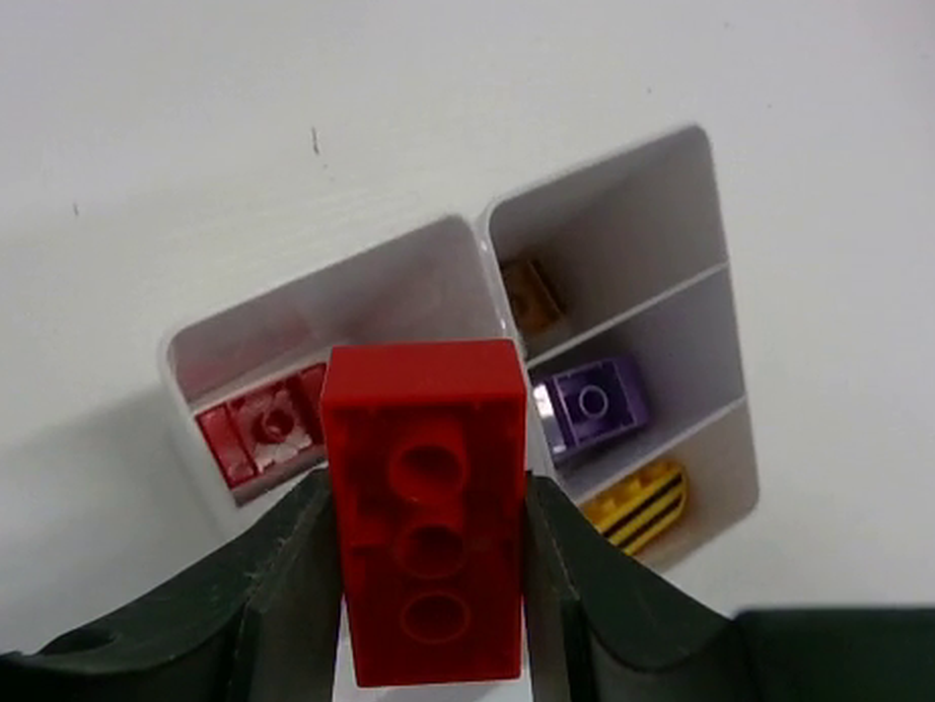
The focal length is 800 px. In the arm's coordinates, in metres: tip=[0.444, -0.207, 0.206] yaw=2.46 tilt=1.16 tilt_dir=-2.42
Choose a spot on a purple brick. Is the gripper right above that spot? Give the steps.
Purple brick: at (591, 404)
Spot straight below the gripper: (434, 493)
Offset right in the picture ≈ 0.118 m
Offset up in the picture ≈ 0.062 m
Picture right, in the arm's axes = (cos(yaw), sin(yaw)) = (cos(2.46), sin(2.46)) = (-0.777, 0.630)
Picture up, in the arm's axes = (-sin(yaw), cos(yaw)) = (-0.630, -0.777)
Move = offset right * picture right + offset up * picture up = 0.118 * (-0.777, 0.630) + 0.062 * (-0.630, -0.777) = (-0.131, 0.026) m
New position = tip + move = (0.444, -0.207) + (-0.131, 0.026) = (0.313, -0.181) m
Length of the move = sqrt((-0.131)^2 + 0.026^2) = 0.134 m
Lined up (within 0.02 m)? 0.134 >= 0.02, so no
